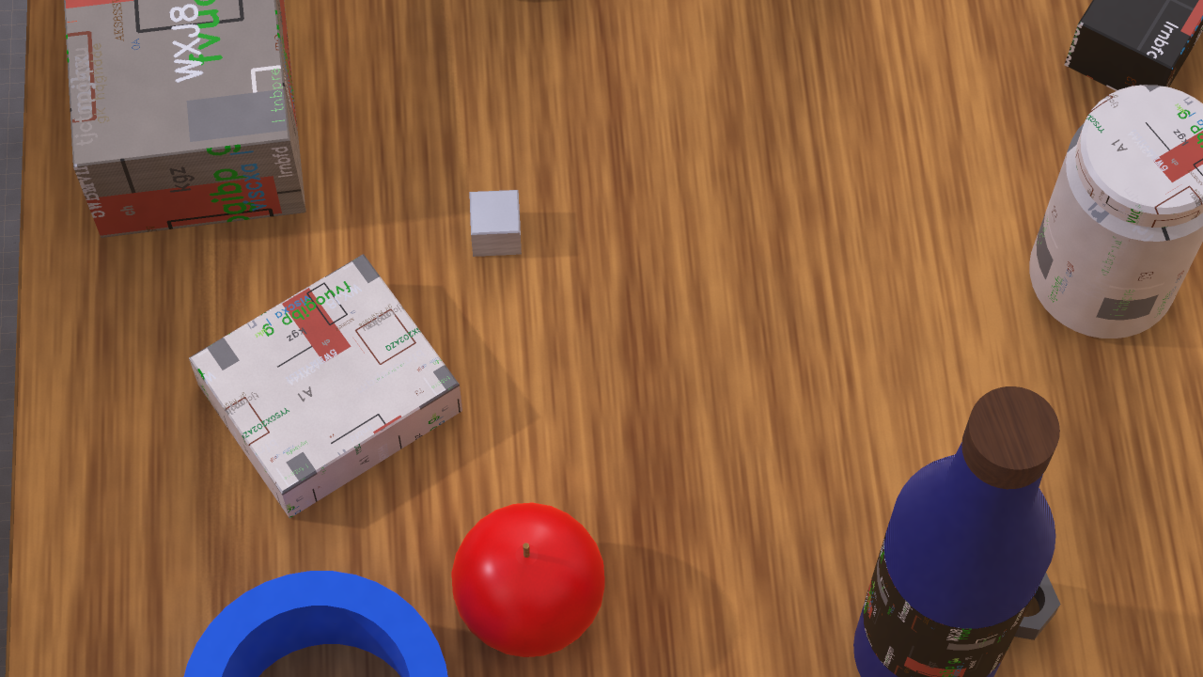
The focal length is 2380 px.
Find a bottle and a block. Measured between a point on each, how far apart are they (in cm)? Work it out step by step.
Bottle: at (964, 548), depth: about 83.7 cm
Block: at (495, 223), depth: about 105.7 cm
Difference in the image plane: about 21.4 cm
Depth difference = 105.7 - 83.7 = 22.0 cm
Distance = sqrt(difference in the image plane^2 + depth difference^2) = sqrt(21.4^2 + 22.0^2) = 30.7 cm
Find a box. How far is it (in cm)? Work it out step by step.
Position in the image: (326, 385)
Edges: (236, 440), (417, 327)
Size in pixels = sqrt((417 - 236)^2 + (440 - 327)^2) = 213 px
Physical size: about 9.1 cm
Distance from the camera = focal length * physical size / size in pixels = 2380 * 9.1 / 213 = 101.7 cm
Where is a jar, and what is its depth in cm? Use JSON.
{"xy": [1123, 213], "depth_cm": 96.1}
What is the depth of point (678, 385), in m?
1.047
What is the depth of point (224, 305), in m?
1.063
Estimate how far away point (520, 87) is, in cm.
111.3
